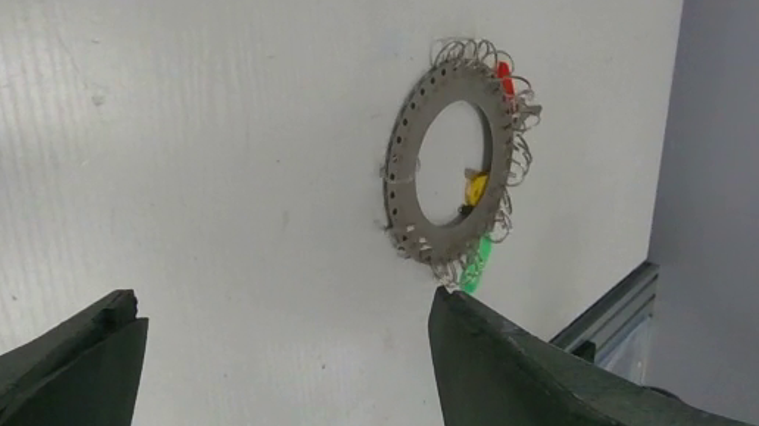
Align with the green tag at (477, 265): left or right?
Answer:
Right, no doubt.
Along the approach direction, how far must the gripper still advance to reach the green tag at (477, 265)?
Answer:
Something like 21.3 cm.
